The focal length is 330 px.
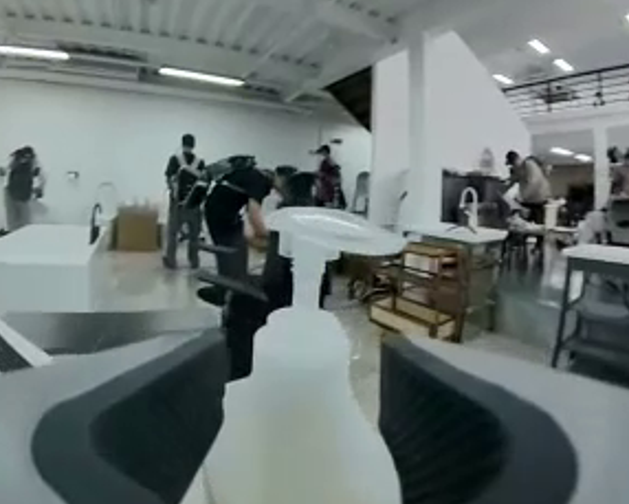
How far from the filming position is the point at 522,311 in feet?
7.62

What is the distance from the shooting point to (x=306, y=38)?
3.46 metres

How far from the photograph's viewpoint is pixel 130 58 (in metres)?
3.88

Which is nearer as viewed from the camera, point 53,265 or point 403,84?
point 53,265

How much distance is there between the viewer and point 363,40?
3286mm

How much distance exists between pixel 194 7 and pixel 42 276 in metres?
2.93

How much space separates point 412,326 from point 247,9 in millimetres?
3350

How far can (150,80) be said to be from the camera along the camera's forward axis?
168.94 inches

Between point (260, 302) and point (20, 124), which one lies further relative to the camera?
point (20, 124)

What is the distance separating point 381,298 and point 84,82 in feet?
16.53

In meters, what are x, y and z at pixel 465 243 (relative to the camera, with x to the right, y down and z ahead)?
(1.059, -0.034, 2.270)

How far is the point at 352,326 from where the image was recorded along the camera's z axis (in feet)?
8.57

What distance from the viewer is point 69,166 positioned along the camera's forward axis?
4.24 meters

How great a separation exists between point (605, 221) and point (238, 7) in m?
4.12

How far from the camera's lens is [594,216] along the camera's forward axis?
102.61 inches

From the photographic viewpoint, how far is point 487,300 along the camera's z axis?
2557mm

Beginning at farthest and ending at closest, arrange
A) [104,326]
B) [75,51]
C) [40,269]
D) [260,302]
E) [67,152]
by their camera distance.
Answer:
1. [67,152]
2. [75,51]
3. [40,269]
4. [104,326]
5. [260,302]

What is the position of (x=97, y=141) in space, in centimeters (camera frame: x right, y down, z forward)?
(-335.6, -156.4, 432.9)

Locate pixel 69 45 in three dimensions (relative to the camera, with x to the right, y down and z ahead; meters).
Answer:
(-3.490, -2.739, 3.367)

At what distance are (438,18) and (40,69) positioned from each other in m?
5.48

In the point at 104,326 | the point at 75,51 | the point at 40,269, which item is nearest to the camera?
the point at 104,326

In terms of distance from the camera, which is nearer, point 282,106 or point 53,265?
point 53,265

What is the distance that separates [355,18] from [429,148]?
59.14 inches
